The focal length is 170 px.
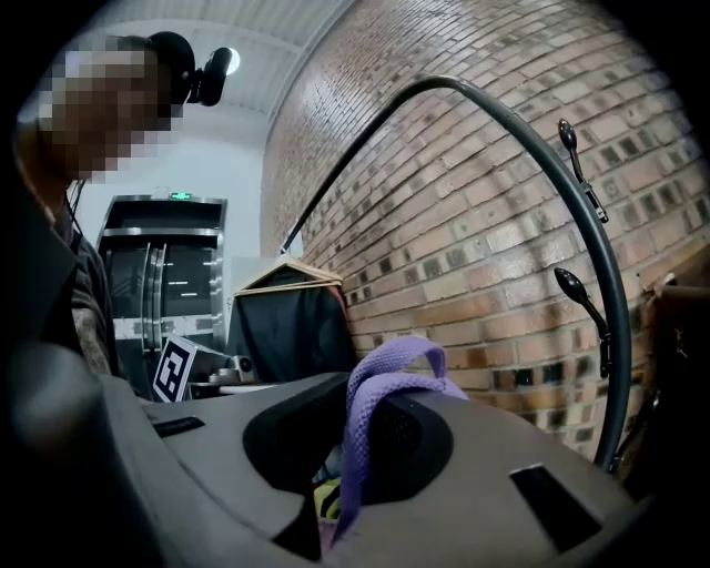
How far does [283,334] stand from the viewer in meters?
0.589

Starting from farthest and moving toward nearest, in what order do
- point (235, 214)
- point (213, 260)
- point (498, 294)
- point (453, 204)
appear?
point (235, 214) > point (213, 260) > point (453, 204) > point (498, 294)

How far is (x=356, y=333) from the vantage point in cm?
67.1

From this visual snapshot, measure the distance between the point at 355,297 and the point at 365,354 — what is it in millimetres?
230

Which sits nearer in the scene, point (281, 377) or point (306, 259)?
point (281, 377)

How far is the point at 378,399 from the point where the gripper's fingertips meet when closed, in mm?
35

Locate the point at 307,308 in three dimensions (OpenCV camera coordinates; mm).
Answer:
(-191, 104, 659)

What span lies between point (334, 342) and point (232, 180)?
3421 millimetres

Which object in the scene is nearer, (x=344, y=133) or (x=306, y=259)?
(x=344, y=133)

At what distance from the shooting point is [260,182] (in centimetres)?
259.8

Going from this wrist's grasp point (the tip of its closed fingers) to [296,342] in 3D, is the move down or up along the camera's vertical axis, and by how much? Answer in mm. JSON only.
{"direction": "down", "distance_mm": 167}

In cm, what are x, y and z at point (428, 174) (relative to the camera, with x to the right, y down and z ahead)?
(21.2, -31.2, 41.1)

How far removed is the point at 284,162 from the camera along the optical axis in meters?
1.489

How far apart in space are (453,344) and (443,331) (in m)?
0.043

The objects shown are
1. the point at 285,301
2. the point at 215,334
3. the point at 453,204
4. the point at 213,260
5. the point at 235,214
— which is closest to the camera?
the point at 453,204

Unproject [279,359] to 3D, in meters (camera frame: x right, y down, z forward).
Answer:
(-0.279, 0.282, 0.553)

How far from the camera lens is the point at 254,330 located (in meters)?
0.574

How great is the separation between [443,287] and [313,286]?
0.499 m

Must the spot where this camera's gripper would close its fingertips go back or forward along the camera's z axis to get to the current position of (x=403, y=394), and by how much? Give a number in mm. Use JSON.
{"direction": "back", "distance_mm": 29}

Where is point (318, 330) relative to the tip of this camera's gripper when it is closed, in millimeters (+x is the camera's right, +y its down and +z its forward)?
(-132, 128, 519)

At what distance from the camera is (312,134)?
100.1 centimetres

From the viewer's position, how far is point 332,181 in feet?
1.395

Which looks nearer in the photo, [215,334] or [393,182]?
[393,182]

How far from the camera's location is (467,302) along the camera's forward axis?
35.7cm

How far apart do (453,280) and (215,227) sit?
119.29 inches

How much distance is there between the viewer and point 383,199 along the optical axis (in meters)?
0.543

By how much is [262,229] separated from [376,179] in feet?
7.222
